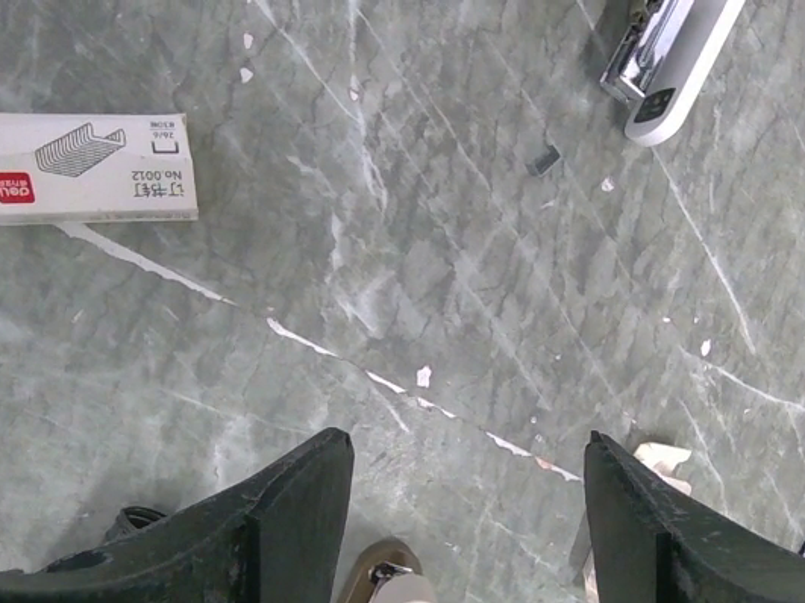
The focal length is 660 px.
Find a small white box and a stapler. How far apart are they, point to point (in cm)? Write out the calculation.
Small white box: pixel (67, 167), depth ≈ 18.0 cm
Stapler: pixel (679, 29), depth ≈ 26.2 cm
Difference in the image plane ≈ 21.0 cm
Depth difference = 26.2 - 18.0 = 8.2 cm
Total distance = sqrt(difference in the image plane^2 + depth difference^2) = sqrt(21.0^2 + 8.2^2) = 22.5 cm
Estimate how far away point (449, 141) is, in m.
0.245
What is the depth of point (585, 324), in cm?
28.6
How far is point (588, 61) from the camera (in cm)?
26.3
